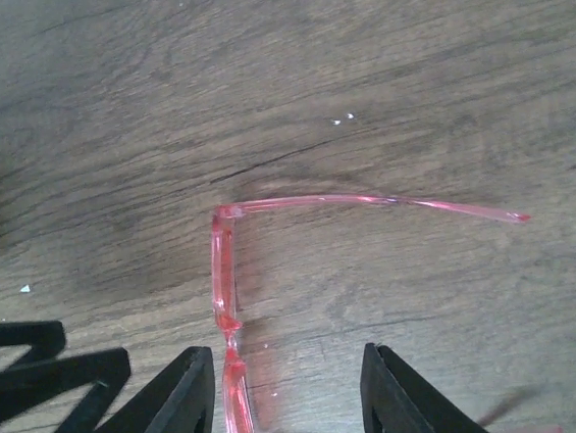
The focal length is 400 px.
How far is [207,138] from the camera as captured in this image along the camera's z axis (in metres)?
0.244

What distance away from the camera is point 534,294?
19.8 cm

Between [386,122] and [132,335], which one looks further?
[132,335]

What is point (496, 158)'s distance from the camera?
20.6 cm

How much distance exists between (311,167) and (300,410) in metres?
0.136

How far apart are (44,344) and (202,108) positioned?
156mm

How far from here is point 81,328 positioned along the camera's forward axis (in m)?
0.254

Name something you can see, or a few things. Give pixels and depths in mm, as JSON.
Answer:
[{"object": "sunglasses", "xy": [223, 288], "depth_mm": 234}]

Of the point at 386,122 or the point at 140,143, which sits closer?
the point at 386,122

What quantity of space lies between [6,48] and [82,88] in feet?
0.246

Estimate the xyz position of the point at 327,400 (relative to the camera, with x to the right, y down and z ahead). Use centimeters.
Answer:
(2.2, 10.1, 21.6)

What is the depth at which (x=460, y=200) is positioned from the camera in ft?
0.684

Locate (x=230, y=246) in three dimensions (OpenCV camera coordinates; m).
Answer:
(-0.034, 0.018, 0.235)

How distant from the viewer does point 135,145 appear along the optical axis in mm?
255

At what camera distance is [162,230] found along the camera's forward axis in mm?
246

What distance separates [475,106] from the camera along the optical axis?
0.210 m

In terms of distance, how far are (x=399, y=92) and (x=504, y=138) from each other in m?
0.059

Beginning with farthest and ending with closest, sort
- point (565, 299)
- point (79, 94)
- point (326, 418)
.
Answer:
point (79, 94), point (326, 418), point (565, 299)
